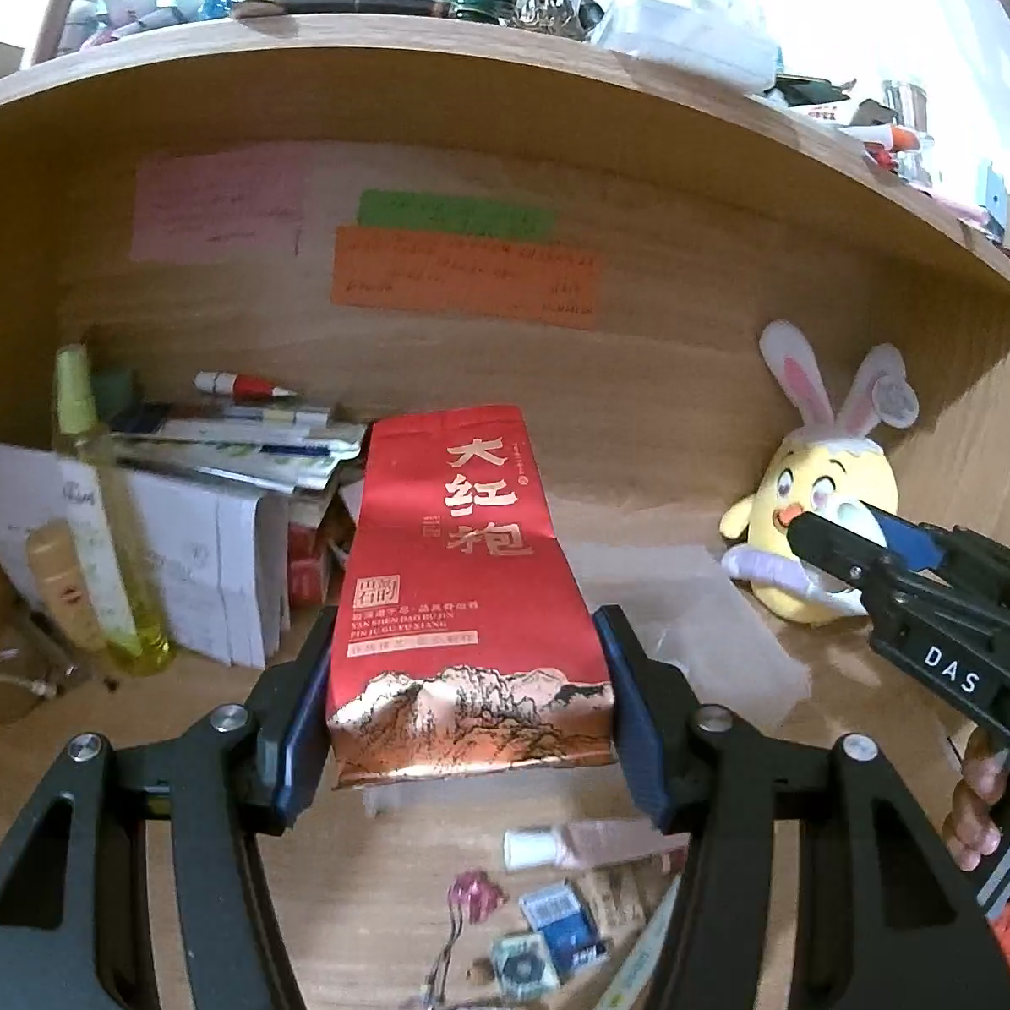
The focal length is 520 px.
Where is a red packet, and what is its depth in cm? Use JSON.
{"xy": [466, 647], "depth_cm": 9.6}
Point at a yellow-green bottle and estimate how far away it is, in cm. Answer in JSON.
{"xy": [100, 514], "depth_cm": 23.5}
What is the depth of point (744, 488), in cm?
49.5
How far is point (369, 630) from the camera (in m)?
0.102
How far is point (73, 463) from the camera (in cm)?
21.9
